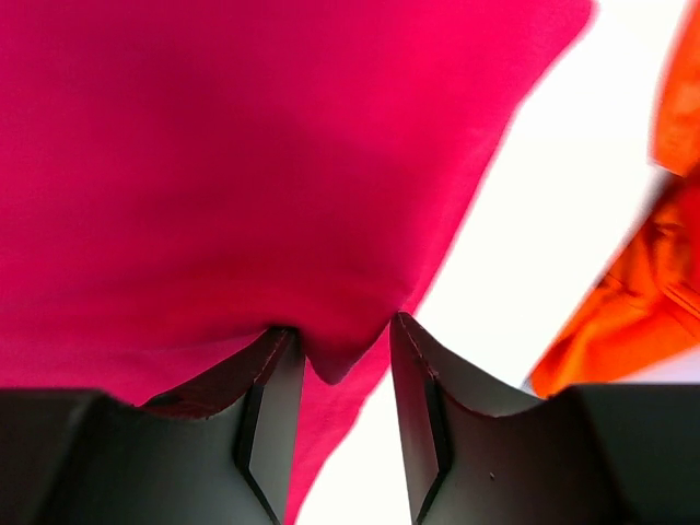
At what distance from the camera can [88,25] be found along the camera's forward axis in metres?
0.099

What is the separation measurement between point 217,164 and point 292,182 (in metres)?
0.024

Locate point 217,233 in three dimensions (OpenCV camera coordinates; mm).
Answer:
(-41, -9, 136)

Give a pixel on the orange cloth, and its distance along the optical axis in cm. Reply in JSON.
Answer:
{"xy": [623, 317], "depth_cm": 33.3}

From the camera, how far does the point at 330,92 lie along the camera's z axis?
0.128 metres

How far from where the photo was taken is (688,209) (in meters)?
0.270

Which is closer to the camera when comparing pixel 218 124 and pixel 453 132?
pixel 218 124

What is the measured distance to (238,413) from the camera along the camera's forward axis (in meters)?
0.068

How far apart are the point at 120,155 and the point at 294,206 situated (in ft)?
0.171

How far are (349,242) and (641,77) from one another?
177 mm

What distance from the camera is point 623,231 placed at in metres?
0.303

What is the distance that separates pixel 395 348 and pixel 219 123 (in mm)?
83

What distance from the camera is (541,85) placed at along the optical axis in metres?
0.174

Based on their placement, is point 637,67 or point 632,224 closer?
point 637,67

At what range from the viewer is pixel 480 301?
9.52 inches

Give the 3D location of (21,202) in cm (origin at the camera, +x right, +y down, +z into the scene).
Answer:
(-8.5, -1.5, 11.1)

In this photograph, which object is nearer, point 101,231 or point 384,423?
point 101,231

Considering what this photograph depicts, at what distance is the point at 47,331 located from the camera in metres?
0.125
